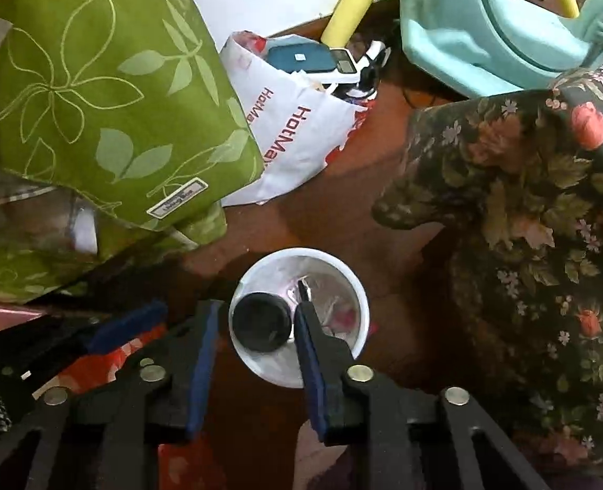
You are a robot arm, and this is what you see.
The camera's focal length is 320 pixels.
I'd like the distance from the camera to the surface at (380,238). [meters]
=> roughly 0.608 meters
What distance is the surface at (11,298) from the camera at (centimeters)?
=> roughly 31.6 centimeters
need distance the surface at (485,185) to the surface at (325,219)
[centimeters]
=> roughly 41.8 centimeters
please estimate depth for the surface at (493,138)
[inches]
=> roughly 7.1 inches
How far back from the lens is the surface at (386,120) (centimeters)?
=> roughly 64.6 centimeters
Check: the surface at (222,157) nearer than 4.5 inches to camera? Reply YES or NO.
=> NO
